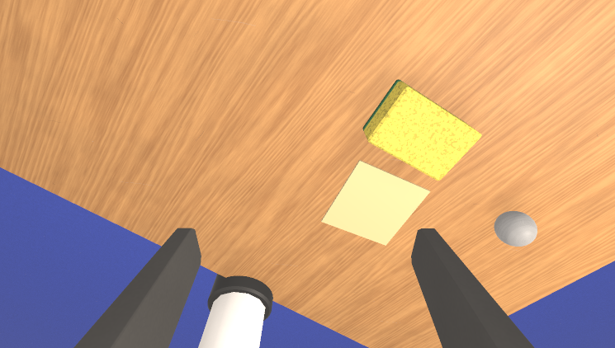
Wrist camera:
distance from camera to the sponge @ (x=418, y=131) ... 24.5cm
the tile @ (x=374, y=203) camera distance ... 32.2cm
camera range to the ball @ (x=515, y=228) ... 29.9cm
the point at (x=392, y=329) z-depth ... 45.1cm
the point at (x=17, y=211) distance from viewpoint ... 134.7cm
